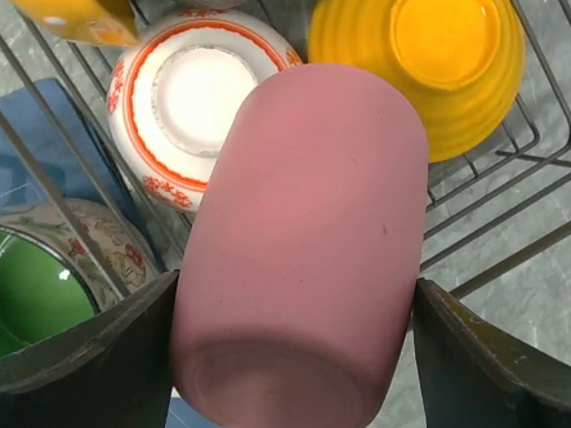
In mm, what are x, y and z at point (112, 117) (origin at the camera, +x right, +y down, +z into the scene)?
(-84, -47, 254)

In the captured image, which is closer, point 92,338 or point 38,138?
point 92,338

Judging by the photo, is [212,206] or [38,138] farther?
[38,138]

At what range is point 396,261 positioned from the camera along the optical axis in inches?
4.85

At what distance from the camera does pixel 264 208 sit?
0.399 ft

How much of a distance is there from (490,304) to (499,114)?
132 mm

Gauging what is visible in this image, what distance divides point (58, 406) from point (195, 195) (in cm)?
18.4

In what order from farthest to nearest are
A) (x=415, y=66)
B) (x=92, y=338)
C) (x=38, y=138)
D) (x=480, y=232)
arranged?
(x=480, y=232), (x=38, y=138), (x=415, y=66), (x=92, y=338)

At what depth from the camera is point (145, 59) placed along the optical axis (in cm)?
24.1

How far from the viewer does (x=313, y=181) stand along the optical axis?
0.126 m

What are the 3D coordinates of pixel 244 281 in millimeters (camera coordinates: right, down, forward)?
(-9, 15, 110)

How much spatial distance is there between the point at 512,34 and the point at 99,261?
0.231 meters

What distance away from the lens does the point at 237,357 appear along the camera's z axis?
4.29 inches

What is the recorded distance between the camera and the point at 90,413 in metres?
0.085

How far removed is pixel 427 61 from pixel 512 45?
5.5cm

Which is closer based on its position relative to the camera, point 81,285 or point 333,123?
point 333,123

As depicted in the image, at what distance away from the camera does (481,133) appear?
27.7cm

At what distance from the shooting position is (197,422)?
0.323m

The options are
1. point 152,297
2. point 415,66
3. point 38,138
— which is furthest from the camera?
point 38,138

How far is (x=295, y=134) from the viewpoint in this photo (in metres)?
0.138

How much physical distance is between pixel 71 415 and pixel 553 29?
350 millimetres

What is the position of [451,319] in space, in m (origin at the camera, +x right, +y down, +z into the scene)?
(0.035, 0.022, 0.104)
